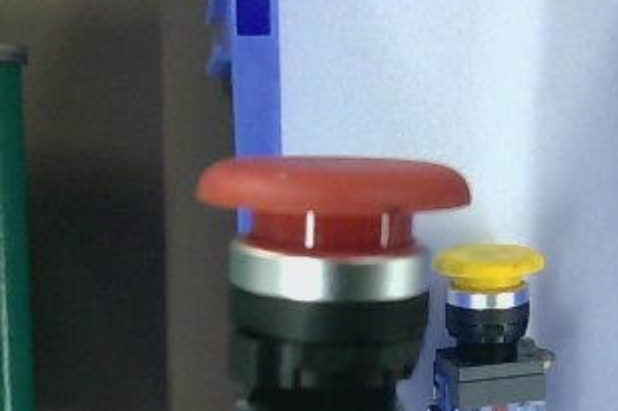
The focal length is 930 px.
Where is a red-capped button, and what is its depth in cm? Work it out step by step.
Location: (318, 203)
Edges: (215, 205), (464, 205)
Span in the image = 464 - 215 = 249 px
Physical span ≈ 3.6 cm
Distance from the camera = focal length * physical span / span in the image = 930 * 3.6 / 249 = 13.4 cm
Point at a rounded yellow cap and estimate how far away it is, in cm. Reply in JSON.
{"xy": [478, 267], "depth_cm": 32.9}
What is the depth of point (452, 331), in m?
0.34
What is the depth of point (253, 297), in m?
0.13
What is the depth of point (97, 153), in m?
0.36
